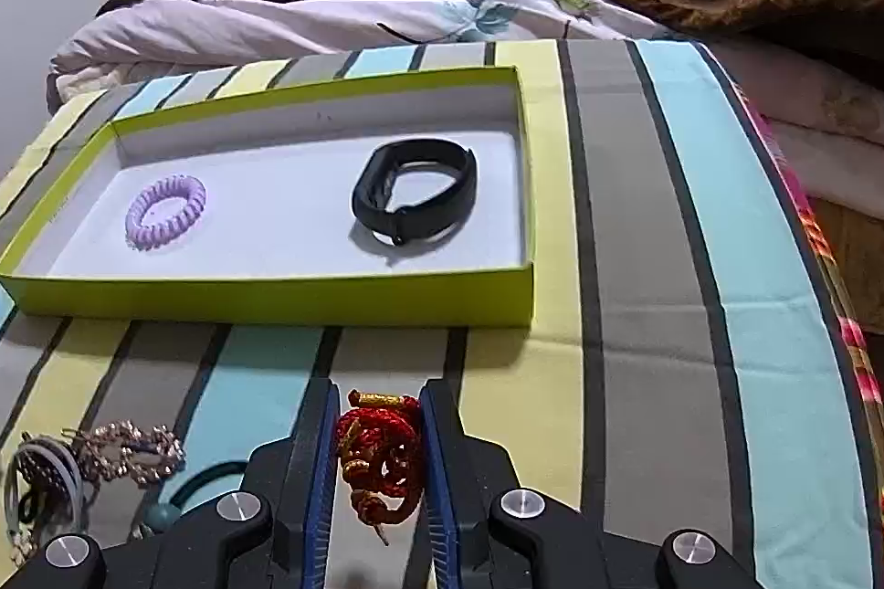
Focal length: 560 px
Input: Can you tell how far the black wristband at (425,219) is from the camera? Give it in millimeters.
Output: 245
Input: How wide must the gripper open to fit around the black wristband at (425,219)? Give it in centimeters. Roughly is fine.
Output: 6
